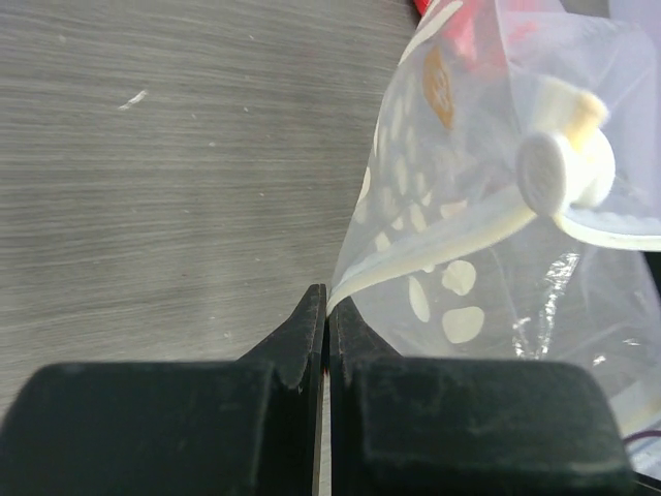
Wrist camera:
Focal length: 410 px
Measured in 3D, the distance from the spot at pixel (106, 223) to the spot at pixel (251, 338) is 13.3 cm.
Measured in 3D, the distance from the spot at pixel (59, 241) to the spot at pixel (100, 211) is 3.1 cm.
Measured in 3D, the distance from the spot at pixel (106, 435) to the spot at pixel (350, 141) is 36.4 cm.
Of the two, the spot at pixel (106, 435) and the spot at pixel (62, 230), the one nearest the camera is the spot at pixel (106, 435).
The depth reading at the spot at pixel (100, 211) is 27.4 cm.
